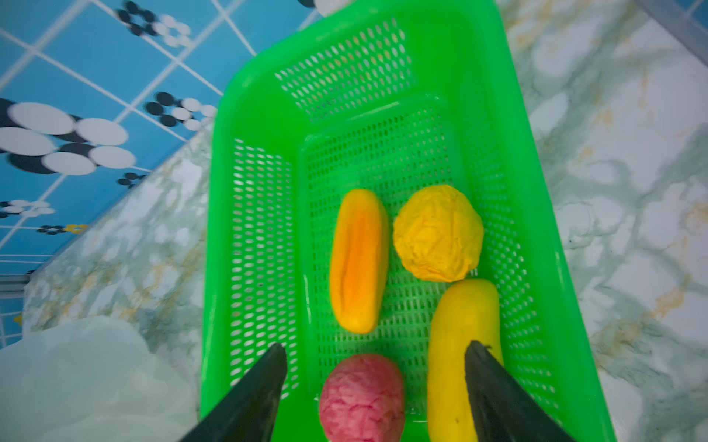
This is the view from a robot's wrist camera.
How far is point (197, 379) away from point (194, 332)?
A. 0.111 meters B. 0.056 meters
B
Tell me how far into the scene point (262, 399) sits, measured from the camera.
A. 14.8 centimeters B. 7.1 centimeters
B
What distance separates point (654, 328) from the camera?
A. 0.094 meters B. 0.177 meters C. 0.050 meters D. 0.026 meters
B
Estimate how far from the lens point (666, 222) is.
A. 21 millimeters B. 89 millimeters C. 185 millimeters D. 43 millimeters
C
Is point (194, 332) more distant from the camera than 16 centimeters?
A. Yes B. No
A
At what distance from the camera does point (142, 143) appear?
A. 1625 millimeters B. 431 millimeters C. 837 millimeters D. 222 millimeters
B
